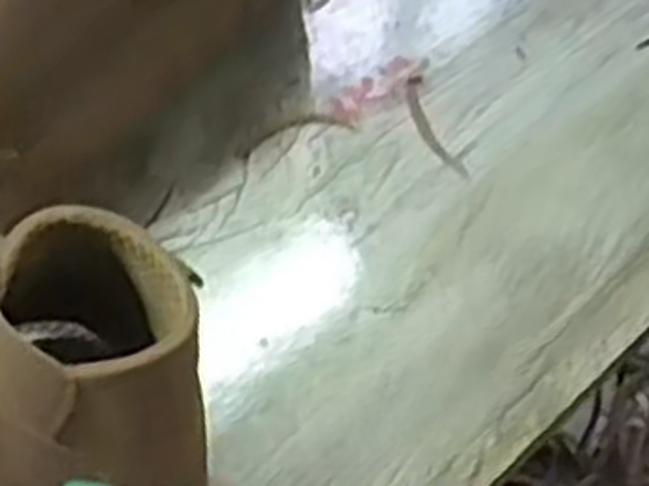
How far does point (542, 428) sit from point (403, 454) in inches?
2.66

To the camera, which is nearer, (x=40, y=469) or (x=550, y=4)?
(x=40, y=469)

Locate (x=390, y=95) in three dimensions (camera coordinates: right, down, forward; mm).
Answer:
(39, -86, 725)

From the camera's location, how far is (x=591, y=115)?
2.330 feet

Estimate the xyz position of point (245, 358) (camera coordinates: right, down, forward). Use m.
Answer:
(-0.039, 0.058, 0.604)

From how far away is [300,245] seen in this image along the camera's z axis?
0.651 m

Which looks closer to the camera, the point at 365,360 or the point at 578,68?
the point at 365,360

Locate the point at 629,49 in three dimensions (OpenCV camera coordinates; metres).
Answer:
(0.186, -0.117, 0.750)

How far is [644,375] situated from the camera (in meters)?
1.224

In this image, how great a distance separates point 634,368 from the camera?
48.38 inches

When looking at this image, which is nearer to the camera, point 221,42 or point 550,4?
point 221,42

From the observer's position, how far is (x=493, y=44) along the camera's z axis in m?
0.755

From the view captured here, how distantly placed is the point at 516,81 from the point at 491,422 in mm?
243

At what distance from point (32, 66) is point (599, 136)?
1.027ft

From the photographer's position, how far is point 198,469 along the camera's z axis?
50.3 cm

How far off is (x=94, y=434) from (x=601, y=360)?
0.855ft

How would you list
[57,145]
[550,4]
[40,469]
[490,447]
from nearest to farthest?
1. [40,469]
2. [490,447]
3. [57,145]
4. [550,4]

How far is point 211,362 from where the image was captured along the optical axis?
60.6 cm

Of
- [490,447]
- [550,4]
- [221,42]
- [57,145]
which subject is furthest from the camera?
[550,4]

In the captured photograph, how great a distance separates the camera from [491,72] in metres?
0.740

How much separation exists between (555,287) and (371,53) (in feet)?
0.679

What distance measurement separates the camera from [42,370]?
1.504ft

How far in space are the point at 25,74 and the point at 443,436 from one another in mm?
263
